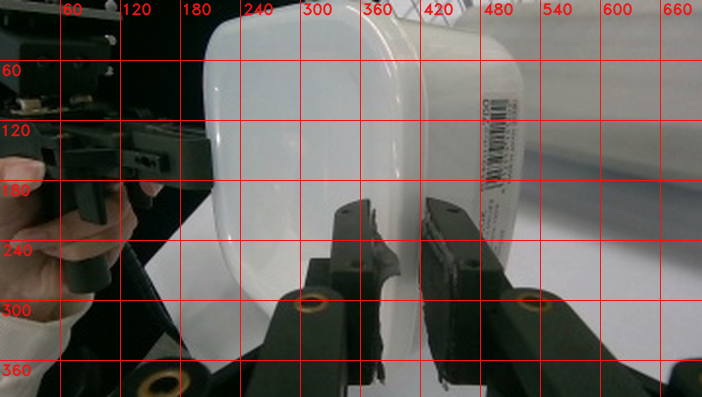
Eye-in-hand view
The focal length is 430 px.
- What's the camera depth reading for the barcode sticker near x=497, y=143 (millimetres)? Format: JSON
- {"value_mm": 123}
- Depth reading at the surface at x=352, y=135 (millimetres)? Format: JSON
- {"value_mm": 106}
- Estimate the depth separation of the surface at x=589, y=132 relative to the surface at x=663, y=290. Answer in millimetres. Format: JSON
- {"value_mm": 67}
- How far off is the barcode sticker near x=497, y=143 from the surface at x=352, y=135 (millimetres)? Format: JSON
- {"value_mm": 45}
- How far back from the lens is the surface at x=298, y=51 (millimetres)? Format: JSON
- {"value_mm": 127}
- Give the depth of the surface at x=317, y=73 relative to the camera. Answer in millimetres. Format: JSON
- {"value_mm": 120}
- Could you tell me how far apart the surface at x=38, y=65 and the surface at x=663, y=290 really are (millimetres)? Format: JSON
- {"value_mm": 344}
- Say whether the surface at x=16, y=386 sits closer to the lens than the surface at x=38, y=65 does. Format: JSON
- {"value": false}
